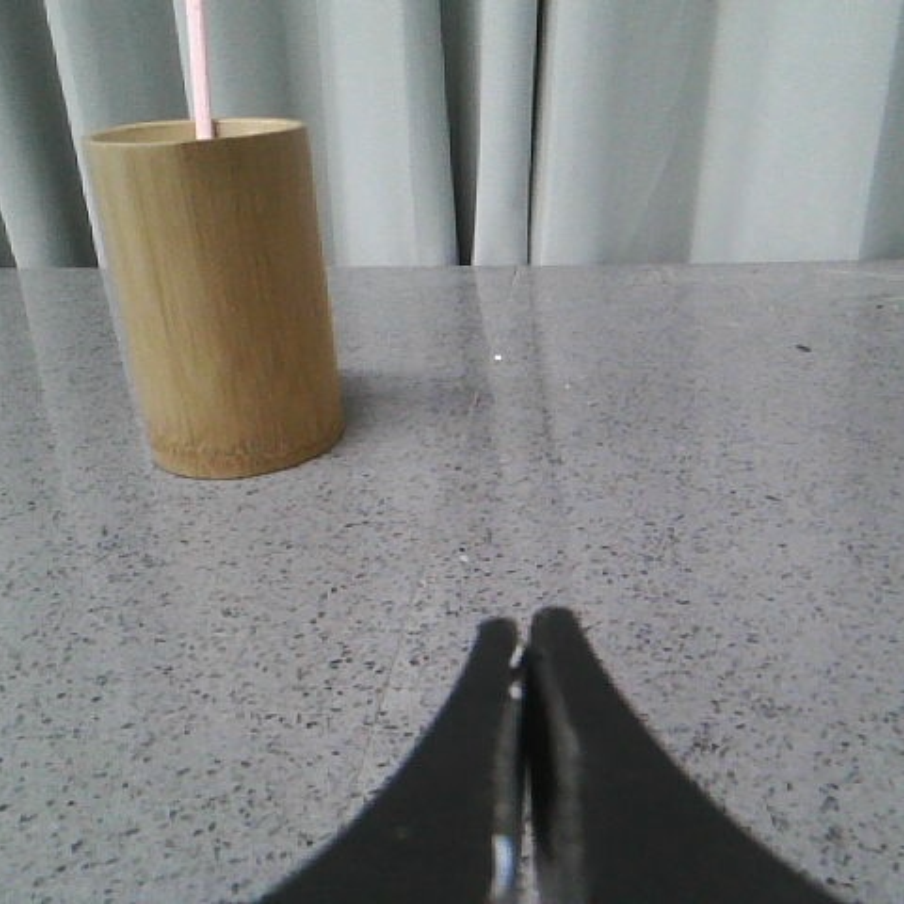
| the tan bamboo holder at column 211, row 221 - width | 2.9 inches |
